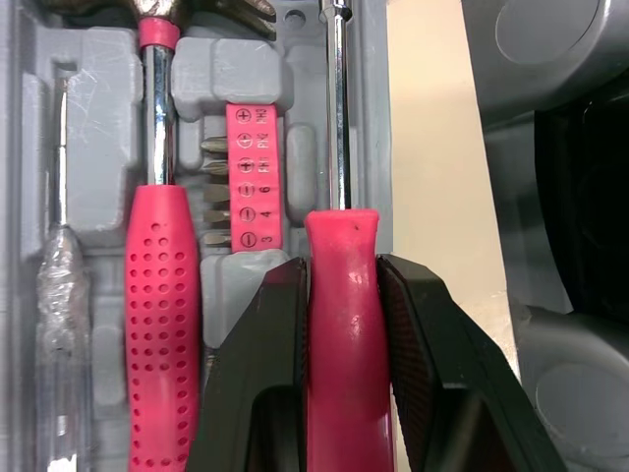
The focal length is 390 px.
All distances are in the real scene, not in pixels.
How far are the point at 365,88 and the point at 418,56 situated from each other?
31 mm

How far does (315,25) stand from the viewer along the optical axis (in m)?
0.133

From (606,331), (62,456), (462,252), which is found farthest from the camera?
(606,331)

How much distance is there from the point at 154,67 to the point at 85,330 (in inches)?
3.41

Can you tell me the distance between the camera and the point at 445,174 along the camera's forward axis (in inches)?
5.52

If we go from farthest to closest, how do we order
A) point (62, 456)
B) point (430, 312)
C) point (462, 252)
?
1. point (462, 252)
2. point (62, 456)
3. point (430, 312)

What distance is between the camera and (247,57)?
122 mm

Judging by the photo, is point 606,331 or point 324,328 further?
point 606,331

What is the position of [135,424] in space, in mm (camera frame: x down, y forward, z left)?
(57, 115, 54)

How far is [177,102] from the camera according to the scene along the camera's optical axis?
0.402 feet

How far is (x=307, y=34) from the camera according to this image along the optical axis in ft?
0.436

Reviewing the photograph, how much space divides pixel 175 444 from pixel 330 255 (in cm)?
7.8

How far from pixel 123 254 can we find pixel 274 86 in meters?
0.072

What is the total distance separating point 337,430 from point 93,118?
0.114m

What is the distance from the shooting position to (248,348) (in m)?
0.064

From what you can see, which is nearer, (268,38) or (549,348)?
(268,38)

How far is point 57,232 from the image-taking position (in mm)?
114

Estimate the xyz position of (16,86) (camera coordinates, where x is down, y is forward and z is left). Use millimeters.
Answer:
(-47, 117, 92)

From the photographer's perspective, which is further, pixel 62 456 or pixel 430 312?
pixel 62 456

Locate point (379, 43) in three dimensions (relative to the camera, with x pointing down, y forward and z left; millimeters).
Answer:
(-66, 127, -23)

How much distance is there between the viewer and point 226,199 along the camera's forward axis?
123 millimetres

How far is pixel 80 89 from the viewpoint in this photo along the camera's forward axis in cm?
11.8

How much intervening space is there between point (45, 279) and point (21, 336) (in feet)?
0.059
